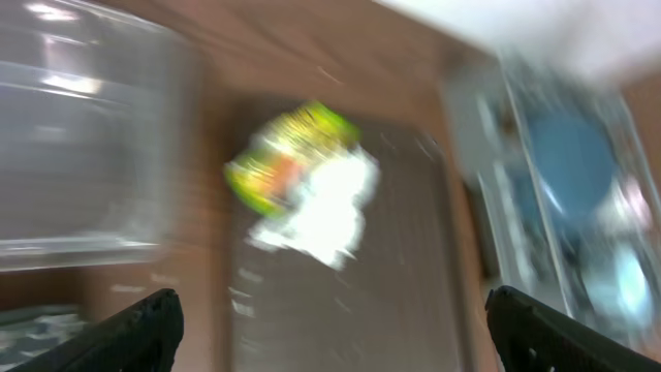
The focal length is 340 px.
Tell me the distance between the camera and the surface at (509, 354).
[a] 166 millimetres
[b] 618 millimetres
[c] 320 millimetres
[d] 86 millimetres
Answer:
d
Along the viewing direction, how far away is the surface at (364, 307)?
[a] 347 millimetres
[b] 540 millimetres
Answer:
a
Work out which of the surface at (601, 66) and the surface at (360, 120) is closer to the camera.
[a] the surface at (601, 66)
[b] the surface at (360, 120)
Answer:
b
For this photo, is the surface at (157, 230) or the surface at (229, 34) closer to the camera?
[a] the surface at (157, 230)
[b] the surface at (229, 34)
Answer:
a
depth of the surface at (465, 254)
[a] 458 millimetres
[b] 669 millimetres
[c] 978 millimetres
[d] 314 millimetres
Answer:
a
